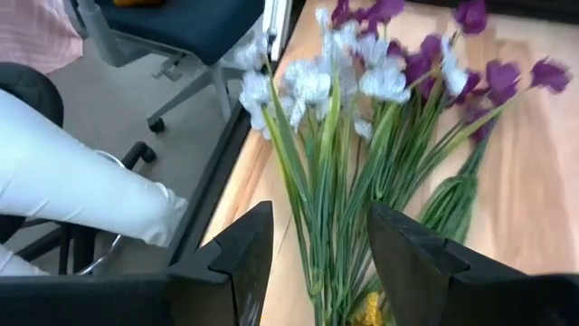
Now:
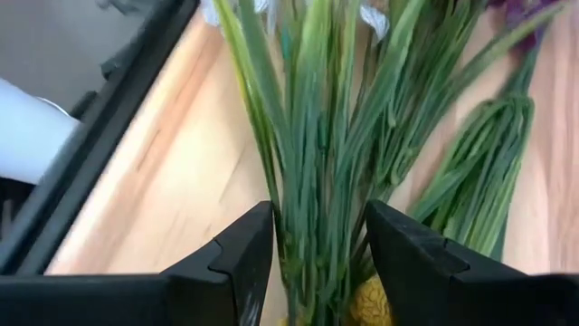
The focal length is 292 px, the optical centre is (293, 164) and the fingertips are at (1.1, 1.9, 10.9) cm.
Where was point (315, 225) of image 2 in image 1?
[328, 261]
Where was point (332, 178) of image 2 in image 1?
[337, 234]
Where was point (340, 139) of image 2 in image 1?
[341, 208]
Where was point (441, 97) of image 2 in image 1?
[413, 175]
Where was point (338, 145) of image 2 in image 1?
[340, 211]
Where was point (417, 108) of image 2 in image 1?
[396, 184]
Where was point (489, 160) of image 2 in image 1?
[442, 223]
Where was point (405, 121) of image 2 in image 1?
[389, 193]
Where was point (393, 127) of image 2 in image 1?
[380, 197]
